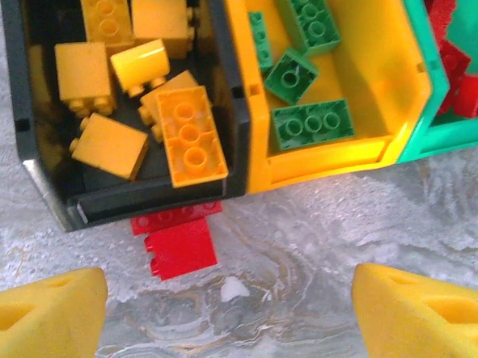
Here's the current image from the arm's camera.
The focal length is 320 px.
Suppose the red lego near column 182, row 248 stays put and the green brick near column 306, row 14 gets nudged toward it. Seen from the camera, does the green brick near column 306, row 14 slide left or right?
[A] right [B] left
B
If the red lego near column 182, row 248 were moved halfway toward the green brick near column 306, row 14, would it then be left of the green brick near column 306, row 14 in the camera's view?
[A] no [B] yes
B
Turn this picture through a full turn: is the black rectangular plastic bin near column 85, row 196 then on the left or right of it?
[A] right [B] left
B
